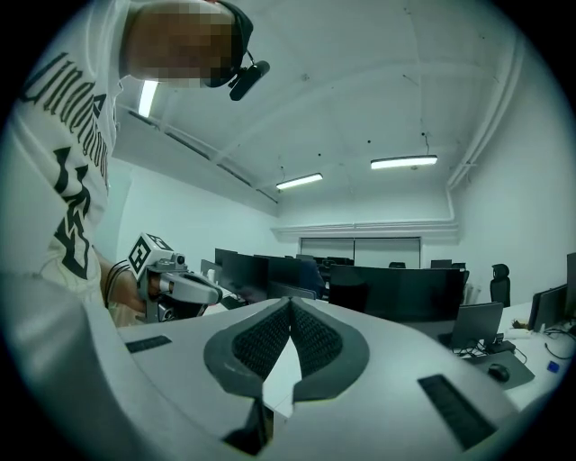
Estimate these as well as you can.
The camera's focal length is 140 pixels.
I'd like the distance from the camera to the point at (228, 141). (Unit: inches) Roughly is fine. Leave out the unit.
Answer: 105
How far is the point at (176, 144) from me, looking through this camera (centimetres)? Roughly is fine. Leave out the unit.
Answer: 233
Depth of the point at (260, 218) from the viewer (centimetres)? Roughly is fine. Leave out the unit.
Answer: 454
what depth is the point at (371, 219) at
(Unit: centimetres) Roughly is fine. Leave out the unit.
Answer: 336
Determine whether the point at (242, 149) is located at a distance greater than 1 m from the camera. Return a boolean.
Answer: True
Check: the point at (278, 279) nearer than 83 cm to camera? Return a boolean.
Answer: False
